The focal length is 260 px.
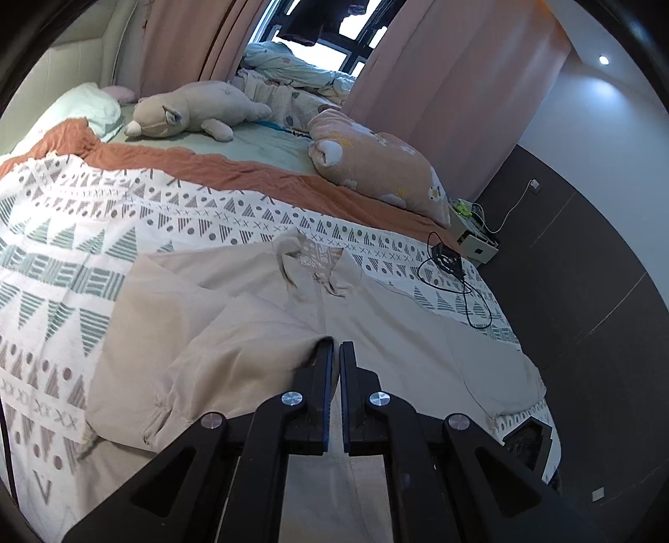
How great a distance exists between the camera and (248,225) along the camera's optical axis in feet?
1.67

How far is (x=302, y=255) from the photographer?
19.85 inches

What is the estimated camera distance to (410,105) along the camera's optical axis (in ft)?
3.76

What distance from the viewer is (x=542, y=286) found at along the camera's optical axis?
4.003ft

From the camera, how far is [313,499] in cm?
21.6

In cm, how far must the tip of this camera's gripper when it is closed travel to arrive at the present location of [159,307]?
28.8

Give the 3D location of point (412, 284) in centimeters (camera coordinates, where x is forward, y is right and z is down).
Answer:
(62.2, 19.9, 0.8)

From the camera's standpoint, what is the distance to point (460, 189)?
1616 mm

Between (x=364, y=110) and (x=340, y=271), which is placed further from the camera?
(x=364, y=110)

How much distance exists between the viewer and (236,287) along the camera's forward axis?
38.8cm

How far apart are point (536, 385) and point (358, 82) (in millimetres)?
1534

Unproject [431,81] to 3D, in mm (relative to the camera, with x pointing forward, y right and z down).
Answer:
(1035, 553, -1117)

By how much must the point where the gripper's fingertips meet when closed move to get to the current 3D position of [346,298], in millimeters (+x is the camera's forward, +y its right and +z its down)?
(350, 27, -3)

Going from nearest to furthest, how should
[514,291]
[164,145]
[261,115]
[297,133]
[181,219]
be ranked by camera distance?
[181,219] → [164,145] → [261,115] → [297,133] → [514,291]

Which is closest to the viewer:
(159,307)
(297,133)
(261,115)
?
(159,307)

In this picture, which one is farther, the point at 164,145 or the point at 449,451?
the point at 164,145

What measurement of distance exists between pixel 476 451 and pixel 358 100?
4.767 feet

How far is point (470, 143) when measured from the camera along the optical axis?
1.35 metres

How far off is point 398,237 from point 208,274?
1.763 feet

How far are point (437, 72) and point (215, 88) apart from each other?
45.56 inches

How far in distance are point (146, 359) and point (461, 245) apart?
1.59 meters

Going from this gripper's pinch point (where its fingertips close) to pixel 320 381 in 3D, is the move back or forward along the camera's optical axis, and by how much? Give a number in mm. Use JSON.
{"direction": "back", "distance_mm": 43}

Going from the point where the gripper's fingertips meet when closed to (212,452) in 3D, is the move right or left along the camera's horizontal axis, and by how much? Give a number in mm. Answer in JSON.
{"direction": "left", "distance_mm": 31}

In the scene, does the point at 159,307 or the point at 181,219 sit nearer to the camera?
the point at 159,307

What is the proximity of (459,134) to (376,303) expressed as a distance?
4.733 feet

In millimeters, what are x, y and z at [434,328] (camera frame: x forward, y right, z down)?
(535, 226, 105)

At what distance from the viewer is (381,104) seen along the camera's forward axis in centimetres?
112.3
